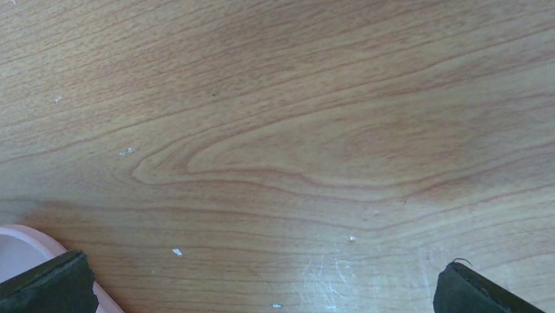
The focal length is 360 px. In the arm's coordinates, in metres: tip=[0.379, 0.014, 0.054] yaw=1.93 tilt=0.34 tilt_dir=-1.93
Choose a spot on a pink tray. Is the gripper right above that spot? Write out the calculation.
Pink tray: pixel (3, 251)
Where the gripper would land: (297, 214)
Error right in the image: about -0.145 m
Error up in the image: about -0.034 m
Image right, in the arm's axes = (cos(yaw), sin(yaw)) = (cos(1.93), sin(1.93)) = (-0.352, 0.936)
Image up, in the arm's axes = (-sin(yaw), cos(yaw)) = (-0.936, -0.352)
Move = error right * image right + error up * image up = -0.145 * (-0.352, 0.936) + (-0.034) * (-0.936, -0.352) = (0.083, -0.124) m
Goal = tip + move = (0.379, 0.014) + (0.083, -0.124) = (0.462, -0.110) m
Distance to move = sqrt(0.083^2 + (-0.124)^2) = 0.149 m
Lined up (within 0.02 m)? 0.149 >= 0.02, so no
